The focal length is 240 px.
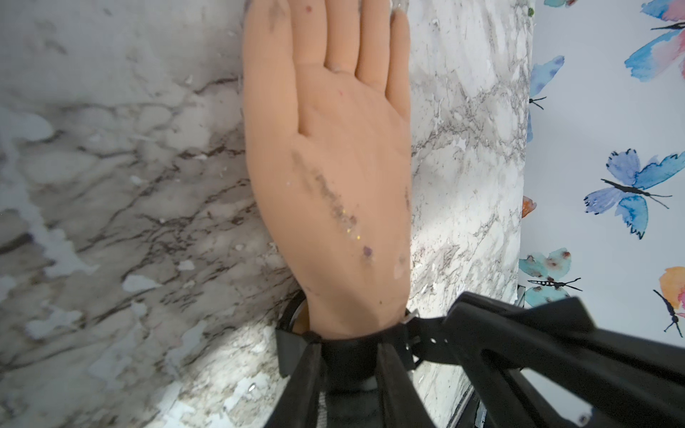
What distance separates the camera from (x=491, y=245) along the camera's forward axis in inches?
14.62

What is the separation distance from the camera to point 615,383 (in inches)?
2.46

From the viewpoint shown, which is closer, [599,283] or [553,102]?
[553,102]

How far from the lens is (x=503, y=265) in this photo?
1.441ft

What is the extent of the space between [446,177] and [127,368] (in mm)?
249

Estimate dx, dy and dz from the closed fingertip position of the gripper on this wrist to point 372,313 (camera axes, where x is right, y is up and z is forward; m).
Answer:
(0.011, 0.012, 0.008)

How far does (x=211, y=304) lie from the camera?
0.321 feet

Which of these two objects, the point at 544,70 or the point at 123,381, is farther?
the point at 544,70

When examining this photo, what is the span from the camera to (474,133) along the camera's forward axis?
279 millimetres

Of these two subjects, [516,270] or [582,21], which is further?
[516,270]

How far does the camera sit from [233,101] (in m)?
0.10

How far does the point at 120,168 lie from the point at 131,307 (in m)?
0.04

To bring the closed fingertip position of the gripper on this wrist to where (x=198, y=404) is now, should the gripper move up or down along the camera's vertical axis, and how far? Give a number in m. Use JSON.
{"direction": "down", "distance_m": 0.021}

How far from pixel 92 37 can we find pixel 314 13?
70 mm

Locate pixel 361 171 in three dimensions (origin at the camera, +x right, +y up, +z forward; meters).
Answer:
(0.007, 0.018, 0.098)

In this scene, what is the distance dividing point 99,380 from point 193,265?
4.1 cm

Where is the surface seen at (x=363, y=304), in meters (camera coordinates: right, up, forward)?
(0.007, -0.034, 0.101)

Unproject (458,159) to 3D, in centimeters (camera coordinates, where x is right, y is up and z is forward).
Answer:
(12.0, 5.8, 25.4)

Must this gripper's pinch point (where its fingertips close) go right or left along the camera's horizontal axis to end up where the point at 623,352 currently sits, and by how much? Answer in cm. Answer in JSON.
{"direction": "right", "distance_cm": 7.8}

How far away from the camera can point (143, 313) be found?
83 mm

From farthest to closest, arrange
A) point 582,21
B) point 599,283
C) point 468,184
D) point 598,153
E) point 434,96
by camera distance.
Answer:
point 599,283
point 598,153
point 582,21
point 468,184
point 434,96

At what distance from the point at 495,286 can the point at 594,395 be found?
40.4 centimetres

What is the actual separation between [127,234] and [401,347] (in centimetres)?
11.3

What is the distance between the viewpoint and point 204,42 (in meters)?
0.09

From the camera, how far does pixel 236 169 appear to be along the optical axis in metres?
0.10

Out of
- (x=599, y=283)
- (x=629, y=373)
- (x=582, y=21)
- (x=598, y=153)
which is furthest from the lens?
(x=599, y=283)

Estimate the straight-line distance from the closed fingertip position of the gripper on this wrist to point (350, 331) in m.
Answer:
0.01
